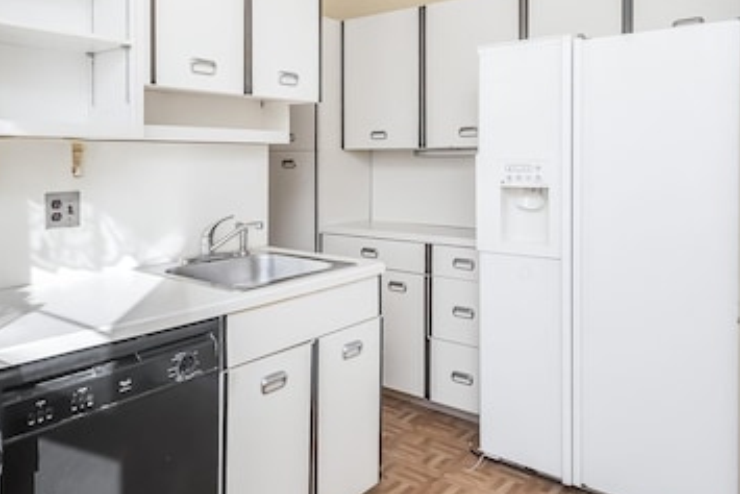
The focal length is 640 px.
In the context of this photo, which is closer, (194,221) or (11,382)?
(11,382)

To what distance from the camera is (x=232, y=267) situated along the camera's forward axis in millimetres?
2467

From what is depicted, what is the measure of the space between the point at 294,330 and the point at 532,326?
111cm

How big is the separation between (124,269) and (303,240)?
62.7 inches

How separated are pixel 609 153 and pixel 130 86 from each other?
1.71 metres

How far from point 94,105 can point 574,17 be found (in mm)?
2240

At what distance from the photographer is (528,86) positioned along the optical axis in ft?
8.45

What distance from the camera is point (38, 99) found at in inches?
71.3

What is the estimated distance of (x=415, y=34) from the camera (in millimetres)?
3450

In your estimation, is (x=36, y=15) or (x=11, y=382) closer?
(x=11, y=382)

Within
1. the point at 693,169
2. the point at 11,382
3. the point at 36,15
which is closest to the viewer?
the point at 11,382

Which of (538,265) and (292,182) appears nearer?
(538,265)

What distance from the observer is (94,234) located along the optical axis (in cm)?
203

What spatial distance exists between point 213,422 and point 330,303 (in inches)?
23.1

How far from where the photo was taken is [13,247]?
1.78 m

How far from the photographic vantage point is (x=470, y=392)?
328cm

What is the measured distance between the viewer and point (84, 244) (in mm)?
1992

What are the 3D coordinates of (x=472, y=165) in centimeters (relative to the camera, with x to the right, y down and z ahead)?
(55, -46, 365)

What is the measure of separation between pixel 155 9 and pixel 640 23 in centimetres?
216

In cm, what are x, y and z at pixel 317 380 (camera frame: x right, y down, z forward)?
(-18, 44, 214)

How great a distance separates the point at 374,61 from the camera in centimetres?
361

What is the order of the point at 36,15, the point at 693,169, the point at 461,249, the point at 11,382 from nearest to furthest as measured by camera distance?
the point at 11,382, the point at 36,15, the point at 693,169, the point at 461,249

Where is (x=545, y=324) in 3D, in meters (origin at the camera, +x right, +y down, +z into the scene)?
(0.67, 0.29, 2.67)
